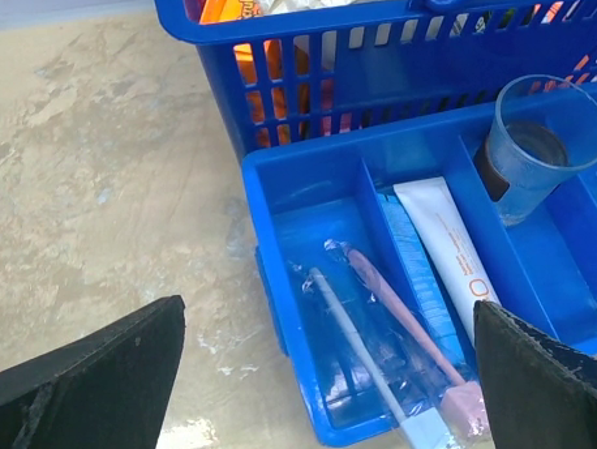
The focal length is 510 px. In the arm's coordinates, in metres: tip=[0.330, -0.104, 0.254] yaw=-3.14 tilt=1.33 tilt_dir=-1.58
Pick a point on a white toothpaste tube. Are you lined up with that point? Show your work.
White toothpaste tube: at (426, 200)
Where the gripper would land if lowered straight down: (315, 400)
Offset right in the image ≈ 0.089 m
Offset up in the image ≈ 0.173 m
Image right, in the arm's axes = (cos(yaw), sin(yaw)) = (cos(-3.14), sin(-3.14)) = (-1.000, -0.002)
Image up, in the arm's axes = (-sin(yaw), cos(yaw)) = (0.002, -1.000)
Move = offset right * image right + offset up * image up = 0.089 * (-1.000, -0.002) + 0.173 * (0.002, -1.000) = (-0.089, -0.173) m
Goal = tip + move = (0.330, -0.104) + (-0.089, -0.173) = (0.241, -0.277) m
Distance to move = sqrt((-0.089)^2 + (-0.173)^2) = 0.195 m
Lined up (within 0.02 m)? 0.195 >= 0.02, so no
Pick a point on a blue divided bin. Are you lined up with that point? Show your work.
Blue divided bin: at (562, 272)
Where the gripper would land if lowered straight down: (315, 400)
Offset right in the image ≈ 0.205 m
Offset up in the image ≈ 0.119 m
Image right, in the arm's axes = (cos(yaw), sin(yaw)) = (cos(-3.14), sin(-3.14)) = (-1.000, -0.002)
Image up, in the arm's axes = (-sin(yaw), cos(yaw)) = (0.002, -1.000)
Move = offset right * image right + offset up * image up = 0.205 * (-1.000, -0.002) + 0.119 * (0.002, -1.000) = (-0.205, -0.119) m
Goal = tip + move = (0.330, -0.104) + (-0.205, -0.119) = (0.125, -0.223) m
Distance to move = sqrt((-0.205)^2 + (-0.119)^2) = 0.237 m
Lined up (within 0.02 m)? 0.237 >= 0.02, so no
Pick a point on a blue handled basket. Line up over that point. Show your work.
Blue handled basket: at (415, 56)
Where the gripper would land if lowered straight down: (315, 400)
Offset right in the image ≈ 0.055 m
Offset up in the image ≈ 0.200 m
Image right, in the arm's axes = (cos(yaw), sin(yaw)) = (cos(-3.14), sin(-3.14)) = (-1.000, -0.002)
Image up, in the arm's axes = (-sin(yaw), cos(yaw)) = (0.002, -1.000)
Move = offset right * image right + offset up * image up = 0.055 * (-1.000, -0.002) + 0.200 * (0.002, -1.000) = (-0.055, -0.200) m
Goal = tip + move = (0.330, -0.104) + (-0.055, -0.200) = (0.275, -0.304) m
Distance to move = sqrt((-0.055)^2 + (-0.200)^2) = 0.207 m
Lined up before the move (within 0.02 m)? 0.207 >= 0.02, so no
